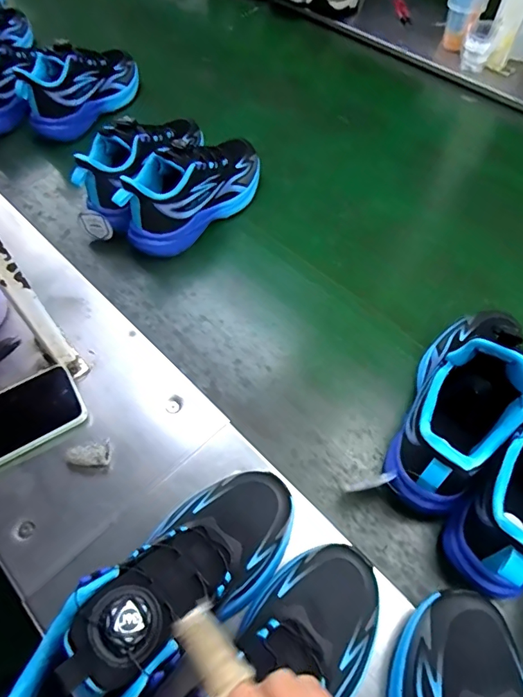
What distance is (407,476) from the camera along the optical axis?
41.7cm

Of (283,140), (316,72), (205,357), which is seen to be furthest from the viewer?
(316,72)

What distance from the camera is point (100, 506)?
17.29 inches

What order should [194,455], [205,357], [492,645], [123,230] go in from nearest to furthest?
[492,645], [194,455], [205,357], [123,230]

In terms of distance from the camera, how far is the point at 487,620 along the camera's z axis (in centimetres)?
33.5

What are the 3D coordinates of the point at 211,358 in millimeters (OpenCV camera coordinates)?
(-58, 12, 536)

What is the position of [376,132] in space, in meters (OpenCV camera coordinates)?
(0.230, -0.434, 0.918)

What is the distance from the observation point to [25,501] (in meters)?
0.436

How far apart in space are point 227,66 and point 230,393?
0.868 m

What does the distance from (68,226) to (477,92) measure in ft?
2.558

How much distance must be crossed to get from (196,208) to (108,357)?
23.9cm

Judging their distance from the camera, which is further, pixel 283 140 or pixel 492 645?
pixel 283 140

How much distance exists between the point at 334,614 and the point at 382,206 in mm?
539

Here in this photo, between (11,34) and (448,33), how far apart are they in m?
0.875

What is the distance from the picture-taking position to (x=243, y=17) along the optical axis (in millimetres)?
1105

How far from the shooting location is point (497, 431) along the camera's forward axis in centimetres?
40.0

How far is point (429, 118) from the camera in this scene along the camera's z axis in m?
0.900

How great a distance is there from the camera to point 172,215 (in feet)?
1.956

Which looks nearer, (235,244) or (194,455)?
(194,455)

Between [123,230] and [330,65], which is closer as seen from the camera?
[123,230]

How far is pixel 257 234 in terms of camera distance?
0.670 metres

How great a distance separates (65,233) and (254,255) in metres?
0.280

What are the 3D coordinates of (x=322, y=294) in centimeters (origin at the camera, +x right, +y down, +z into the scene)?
(8.2, -7.1, 60.7)
